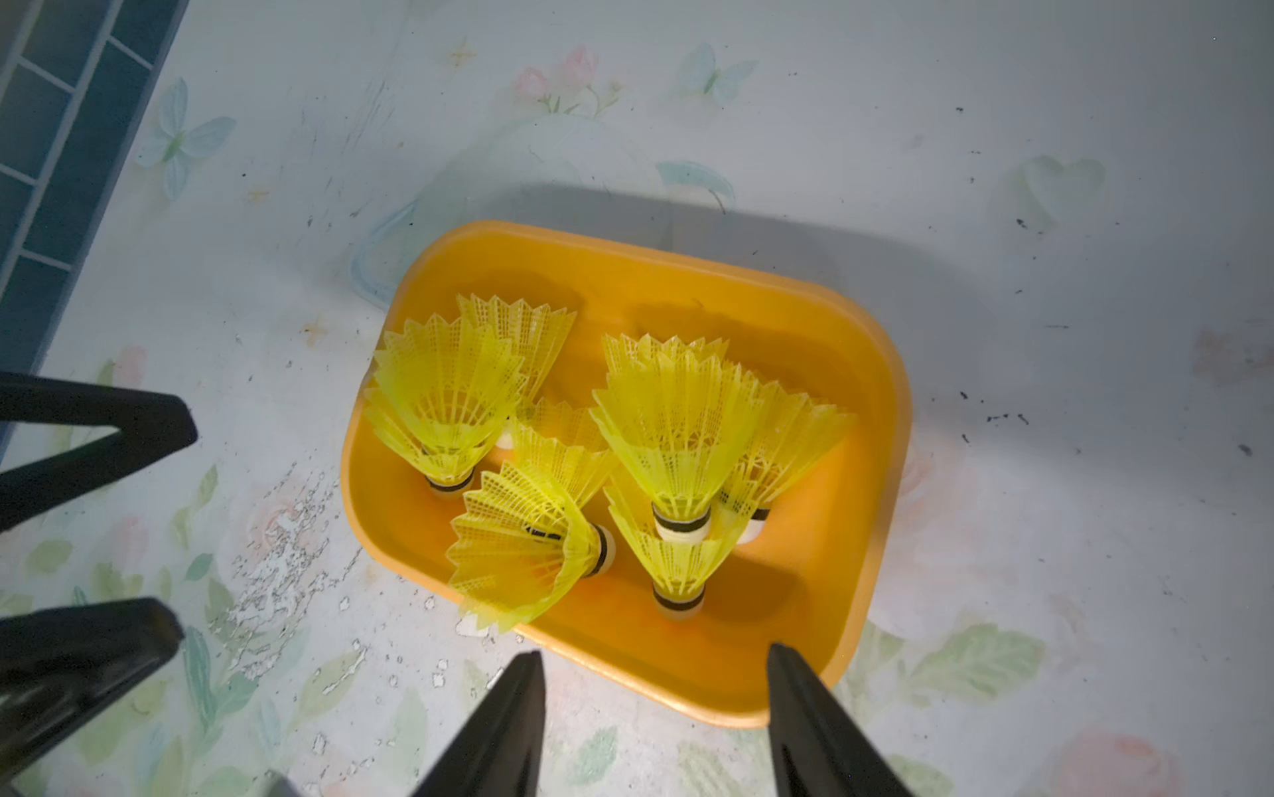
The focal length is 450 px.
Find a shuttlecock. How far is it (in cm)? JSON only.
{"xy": [444, 396], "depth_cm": 22.2}
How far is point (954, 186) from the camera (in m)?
0.244
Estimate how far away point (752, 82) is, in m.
0.284
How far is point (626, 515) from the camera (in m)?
0.190
